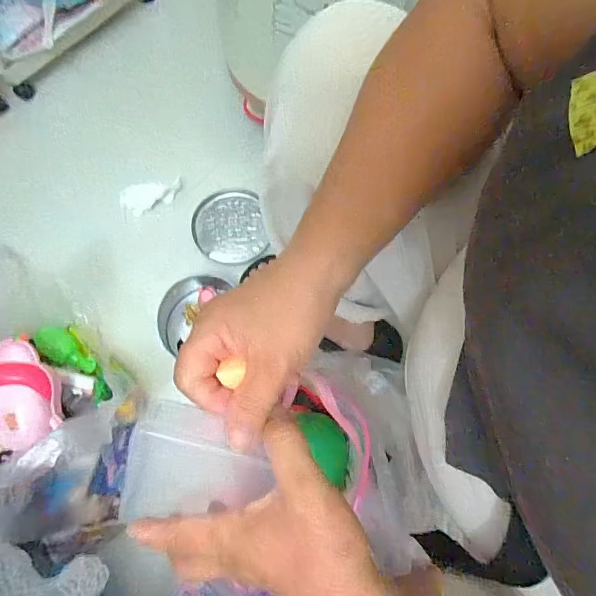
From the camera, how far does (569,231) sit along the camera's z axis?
0.227m

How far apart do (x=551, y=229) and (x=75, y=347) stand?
2.096ft

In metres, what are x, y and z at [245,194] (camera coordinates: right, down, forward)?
(-0.091, -0.180, 0.764)

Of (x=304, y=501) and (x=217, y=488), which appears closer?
(x=304, y=501)

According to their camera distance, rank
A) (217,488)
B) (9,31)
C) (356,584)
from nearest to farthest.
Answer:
(356,584), (217,488), (9,31)

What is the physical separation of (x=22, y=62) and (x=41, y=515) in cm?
74.3

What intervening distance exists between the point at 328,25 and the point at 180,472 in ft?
1.866

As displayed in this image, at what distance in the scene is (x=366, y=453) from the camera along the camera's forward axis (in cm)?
42.7

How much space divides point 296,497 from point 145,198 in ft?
2.101

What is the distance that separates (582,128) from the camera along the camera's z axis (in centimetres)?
16.7

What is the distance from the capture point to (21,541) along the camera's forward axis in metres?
0.499

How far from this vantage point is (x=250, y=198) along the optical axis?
2.495 ft

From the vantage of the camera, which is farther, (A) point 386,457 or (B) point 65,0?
(B) point 65,0

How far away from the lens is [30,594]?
1.483 ft

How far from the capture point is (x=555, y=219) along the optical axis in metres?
0.230

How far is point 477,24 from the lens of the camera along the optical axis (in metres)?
0.259

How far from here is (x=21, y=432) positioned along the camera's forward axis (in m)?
0.533

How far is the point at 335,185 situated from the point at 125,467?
50.2 cm

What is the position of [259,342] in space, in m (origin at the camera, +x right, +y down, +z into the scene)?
(-0.021, 0.024, 0.235)

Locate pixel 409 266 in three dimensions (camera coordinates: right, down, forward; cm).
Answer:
(10.2, -2.9, 39.7)

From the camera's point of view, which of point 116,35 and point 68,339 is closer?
point 68,339

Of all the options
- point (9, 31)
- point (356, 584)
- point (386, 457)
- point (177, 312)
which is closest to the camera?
point (356, 584)

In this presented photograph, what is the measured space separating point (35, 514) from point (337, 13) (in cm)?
62.3
